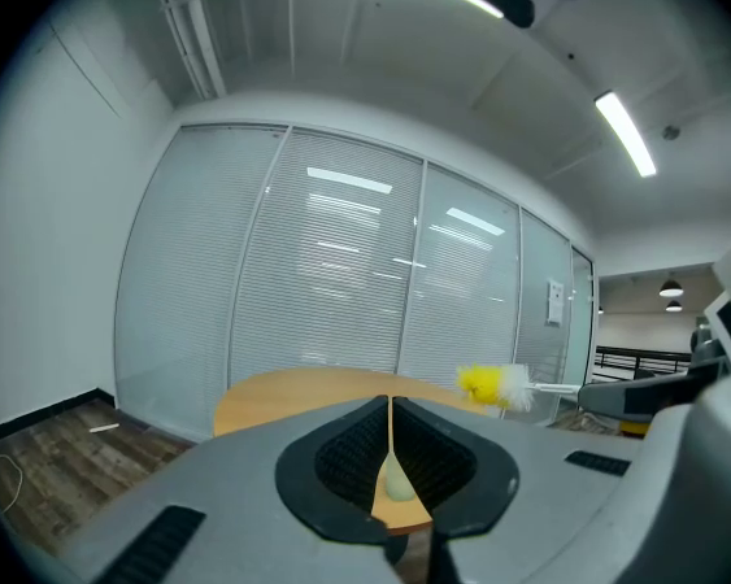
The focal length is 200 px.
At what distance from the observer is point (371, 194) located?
125.2cm

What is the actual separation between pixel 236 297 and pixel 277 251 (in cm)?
36.0

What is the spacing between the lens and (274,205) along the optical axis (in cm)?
113.5

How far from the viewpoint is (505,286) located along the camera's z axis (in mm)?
1378

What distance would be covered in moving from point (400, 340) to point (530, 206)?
194.1 cm

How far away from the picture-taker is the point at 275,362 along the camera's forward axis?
41.56 inches

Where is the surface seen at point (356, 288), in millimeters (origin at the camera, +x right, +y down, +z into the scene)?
(-55, -20, 1177)

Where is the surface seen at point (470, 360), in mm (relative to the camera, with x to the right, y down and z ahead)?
(768, 500, 1260)

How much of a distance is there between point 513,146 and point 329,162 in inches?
82.73

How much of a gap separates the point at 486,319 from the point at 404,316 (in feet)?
2.238

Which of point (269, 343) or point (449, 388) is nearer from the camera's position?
point (269, 343)

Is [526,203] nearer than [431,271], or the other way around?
[431,271]

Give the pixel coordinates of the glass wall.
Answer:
(331, 274)

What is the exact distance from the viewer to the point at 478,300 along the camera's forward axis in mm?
1316

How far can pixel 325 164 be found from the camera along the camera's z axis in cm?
121.6

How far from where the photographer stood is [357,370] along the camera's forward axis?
1.066 m

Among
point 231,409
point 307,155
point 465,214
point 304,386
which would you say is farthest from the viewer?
point 465,214

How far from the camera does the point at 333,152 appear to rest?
4.049 ft
